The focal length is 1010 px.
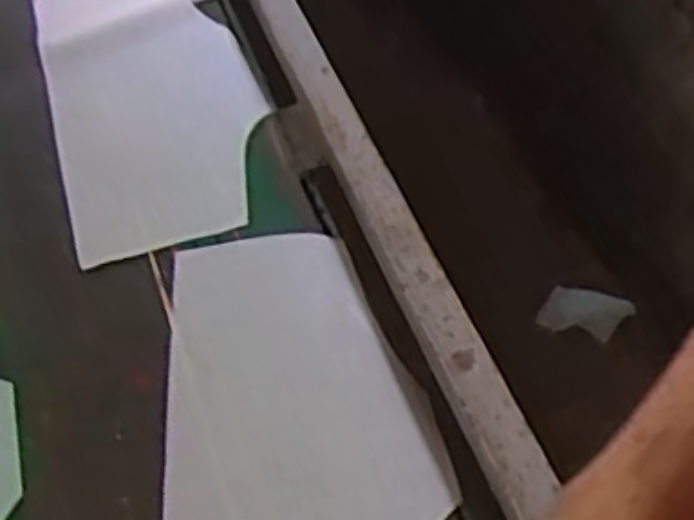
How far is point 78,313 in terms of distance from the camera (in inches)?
28.25

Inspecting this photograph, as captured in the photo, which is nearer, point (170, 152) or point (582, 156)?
point (170, 152)

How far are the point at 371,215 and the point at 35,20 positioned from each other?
37.0 centimetres

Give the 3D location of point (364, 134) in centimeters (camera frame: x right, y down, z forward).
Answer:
(1.4, -10.0, 80.8)

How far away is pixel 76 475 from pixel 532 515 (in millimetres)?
285

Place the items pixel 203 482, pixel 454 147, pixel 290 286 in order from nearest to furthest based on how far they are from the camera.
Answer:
1. pixel 203 482
2. pixel 290 286
3. pixel 454 147

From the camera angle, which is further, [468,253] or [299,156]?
[468,253]

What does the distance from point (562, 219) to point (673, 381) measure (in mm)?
1189

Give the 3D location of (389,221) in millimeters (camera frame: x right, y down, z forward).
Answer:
(31, -29, 743)

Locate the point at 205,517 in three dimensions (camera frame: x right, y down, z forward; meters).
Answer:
(-0.085, 0.155, 0.620)

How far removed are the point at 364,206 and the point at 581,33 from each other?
80.4cm

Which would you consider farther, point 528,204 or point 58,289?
point 528,204

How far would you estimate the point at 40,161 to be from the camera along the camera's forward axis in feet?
2.705

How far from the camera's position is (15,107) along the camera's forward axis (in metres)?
0.833

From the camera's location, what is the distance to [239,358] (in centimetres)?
67.4

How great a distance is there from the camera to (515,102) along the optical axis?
4.980ft

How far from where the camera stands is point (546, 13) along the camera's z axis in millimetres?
1415

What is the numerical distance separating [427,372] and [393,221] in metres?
0.123

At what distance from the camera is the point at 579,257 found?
1.644 m

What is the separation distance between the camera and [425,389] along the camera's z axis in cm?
67.2

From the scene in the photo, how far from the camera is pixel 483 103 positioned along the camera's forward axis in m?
1.518

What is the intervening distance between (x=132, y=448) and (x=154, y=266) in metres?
0.139

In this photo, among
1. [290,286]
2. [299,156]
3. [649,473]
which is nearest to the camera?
[649,473]
